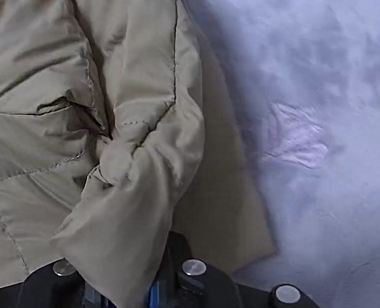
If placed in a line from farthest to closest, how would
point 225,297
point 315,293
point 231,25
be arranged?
1. point 231,25
2. point 315,293
3. point 225,297

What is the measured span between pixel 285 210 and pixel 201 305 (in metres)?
0.132

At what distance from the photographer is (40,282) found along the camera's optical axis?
0.066m

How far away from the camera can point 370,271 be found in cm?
17.5

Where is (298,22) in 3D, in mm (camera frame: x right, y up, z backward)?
(86, 96, -208)

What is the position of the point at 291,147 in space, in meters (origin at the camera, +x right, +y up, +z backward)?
(0.068, 0.003, -0.195)

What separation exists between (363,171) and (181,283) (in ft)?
0.547

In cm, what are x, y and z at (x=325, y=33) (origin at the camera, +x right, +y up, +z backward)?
(10.8, 8.7, -20.5)

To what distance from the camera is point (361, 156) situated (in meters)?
0.190

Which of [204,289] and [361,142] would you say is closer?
[204,289]

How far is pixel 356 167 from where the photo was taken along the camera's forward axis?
0.619 ft

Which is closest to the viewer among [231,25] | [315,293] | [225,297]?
[225,297]

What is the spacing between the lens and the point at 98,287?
7.3 centimetres

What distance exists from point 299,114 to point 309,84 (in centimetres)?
2.4

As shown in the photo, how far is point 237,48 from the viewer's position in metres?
0.207

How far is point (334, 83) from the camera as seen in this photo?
0.652 ft

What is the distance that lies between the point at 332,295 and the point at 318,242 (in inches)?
1.58

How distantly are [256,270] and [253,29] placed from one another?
166 millimetres

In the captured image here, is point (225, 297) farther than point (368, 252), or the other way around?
point (368, 252)

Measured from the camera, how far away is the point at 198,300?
0.072m

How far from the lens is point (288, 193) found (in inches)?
7.48

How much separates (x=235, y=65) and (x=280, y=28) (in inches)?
1.93
